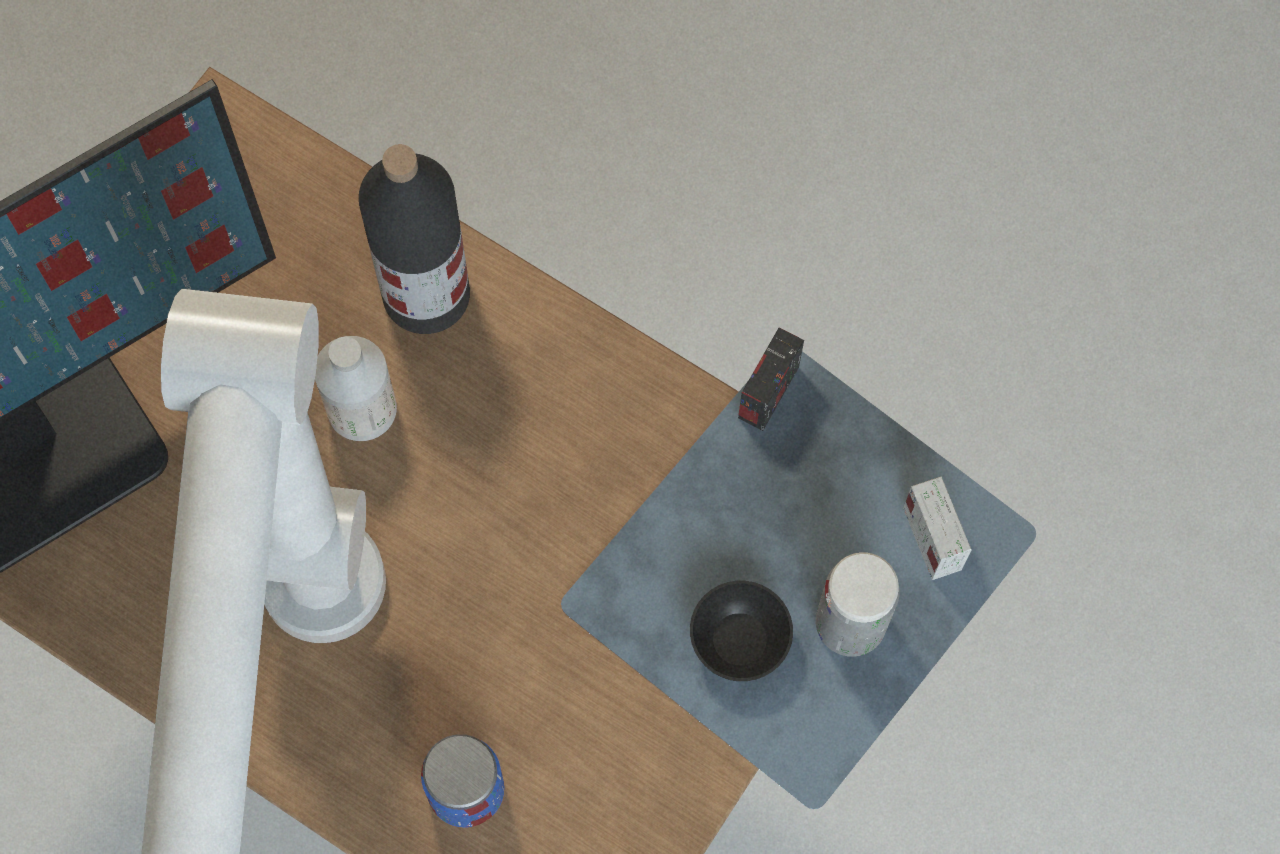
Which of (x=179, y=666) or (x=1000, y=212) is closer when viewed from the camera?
(x=179, y=666)

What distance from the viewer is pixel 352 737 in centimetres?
228.6

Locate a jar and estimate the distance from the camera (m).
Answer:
(462,780), 2.178 m

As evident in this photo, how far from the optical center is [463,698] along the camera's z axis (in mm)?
2299

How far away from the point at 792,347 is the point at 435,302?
34.6cm

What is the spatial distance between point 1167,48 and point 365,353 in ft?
5.341

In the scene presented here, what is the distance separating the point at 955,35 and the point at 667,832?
5.193 ft

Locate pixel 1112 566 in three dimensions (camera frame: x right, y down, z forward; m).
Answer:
(0.623, 0.184, 3.211)

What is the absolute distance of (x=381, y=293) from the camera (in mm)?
2384

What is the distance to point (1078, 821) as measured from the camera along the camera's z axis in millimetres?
3101

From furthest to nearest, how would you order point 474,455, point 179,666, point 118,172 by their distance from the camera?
point 474,455, point 118,172, point 179,666

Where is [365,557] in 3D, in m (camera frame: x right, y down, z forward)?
(-0.260, 0.124, 2.307)

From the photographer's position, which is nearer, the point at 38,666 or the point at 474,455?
the point at 474,455

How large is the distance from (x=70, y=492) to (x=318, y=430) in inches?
9.65

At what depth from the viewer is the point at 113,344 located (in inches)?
88.83

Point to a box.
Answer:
[770,379]

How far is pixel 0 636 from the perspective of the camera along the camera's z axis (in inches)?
124.77

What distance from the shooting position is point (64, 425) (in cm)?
237.4

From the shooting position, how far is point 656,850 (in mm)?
2254
